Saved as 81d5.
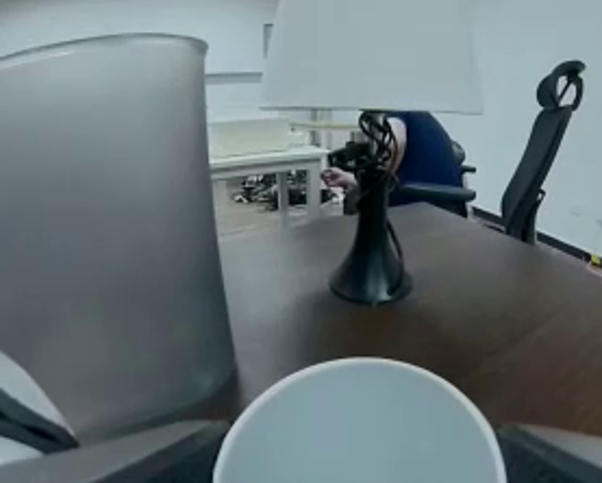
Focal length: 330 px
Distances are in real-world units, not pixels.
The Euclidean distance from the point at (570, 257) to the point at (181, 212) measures 269.7 centimetres.
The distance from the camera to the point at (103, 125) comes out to 14.3 centimetres.
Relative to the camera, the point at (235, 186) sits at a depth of 377.9 centimetres.
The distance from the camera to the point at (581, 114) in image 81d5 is 171.9 centimetres.
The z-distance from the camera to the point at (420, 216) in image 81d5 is 57.1 centimetres.
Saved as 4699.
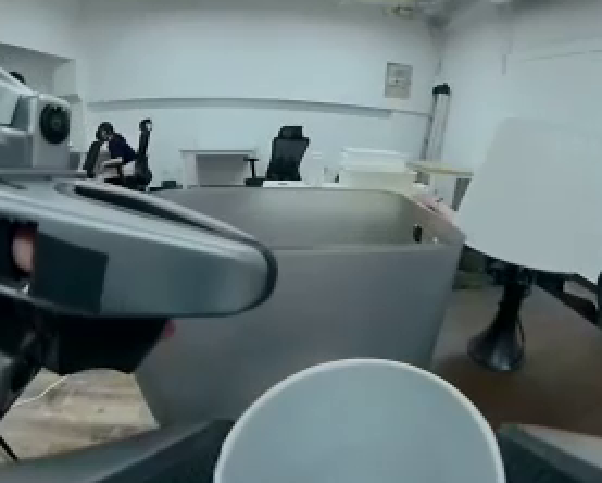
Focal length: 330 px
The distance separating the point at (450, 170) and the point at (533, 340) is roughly 327.8 centimetres.
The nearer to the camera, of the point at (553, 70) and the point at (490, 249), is the point at (490, 249).
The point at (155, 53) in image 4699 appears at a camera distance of 446.0 centimetres.
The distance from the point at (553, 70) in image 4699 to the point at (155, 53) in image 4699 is 512.0 centimetres.
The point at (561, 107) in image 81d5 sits 75.8 centimetres from the camera.
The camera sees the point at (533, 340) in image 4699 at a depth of 47.4 centimetres.
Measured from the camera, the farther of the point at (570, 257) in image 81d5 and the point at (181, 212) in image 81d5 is the point at (570, 257) in image 81d5.
